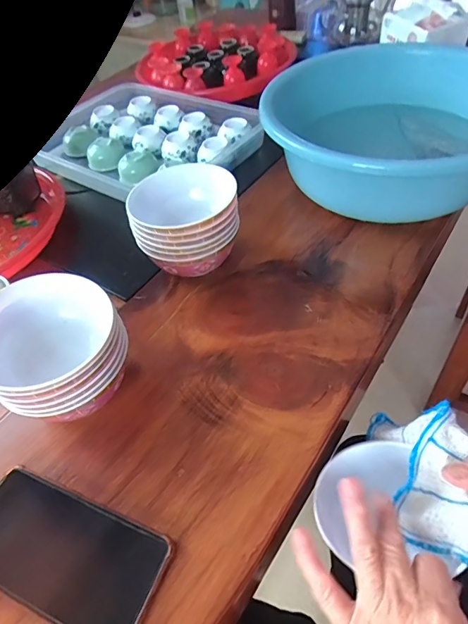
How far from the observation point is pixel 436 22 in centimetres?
74.4

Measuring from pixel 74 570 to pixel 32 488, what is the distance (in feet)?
0.245

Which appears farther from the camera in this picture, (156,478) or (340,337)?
(340,337)

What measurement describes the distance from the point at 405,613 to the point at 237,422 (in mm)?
173

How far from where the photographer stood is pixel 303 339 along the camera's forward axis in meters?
0.416

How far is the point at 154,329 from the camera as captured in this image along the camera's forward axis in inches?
17.51

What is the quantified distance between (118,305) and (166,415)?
157 millimetres

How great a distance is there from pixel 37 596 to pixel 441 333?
1260mm

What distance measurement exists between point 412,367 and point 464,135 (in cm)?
71.8

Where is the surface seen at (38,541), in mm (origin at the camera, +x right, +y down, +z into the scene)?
(-142, 167, 310)

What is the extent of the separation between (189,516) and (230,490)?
3.5 cm

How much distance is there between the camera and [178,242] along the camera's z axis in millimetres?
421

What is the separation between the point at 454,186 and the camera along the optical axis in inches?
16.79

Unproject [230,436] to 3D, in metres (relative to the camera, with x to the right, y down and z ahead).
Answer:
(-0.003, 0.104, 0.357)

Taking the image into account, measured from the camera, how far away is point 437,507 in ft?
1.034

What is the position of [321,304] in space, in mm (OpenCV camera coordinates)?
(90, -8, 444)

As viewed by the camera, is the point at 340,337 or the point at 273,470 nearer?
the point at 273,470

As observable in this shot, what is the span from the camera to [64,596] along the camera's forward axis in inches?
11.23

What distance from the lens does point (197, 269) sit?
458 millimetres

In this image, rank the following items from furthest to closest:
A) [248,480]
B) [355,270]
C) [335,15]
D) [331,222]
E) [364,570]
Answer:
[335,15]
[331,222]
[355,270]
[248,480]
[364,570]

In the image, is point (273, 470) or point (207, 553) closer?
point (207, 553)

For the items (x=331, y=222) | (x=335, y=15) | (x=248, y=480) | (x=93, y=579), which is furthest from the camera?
(x=335, y=15)

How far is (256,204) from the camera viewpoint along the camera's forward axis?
0.567 m
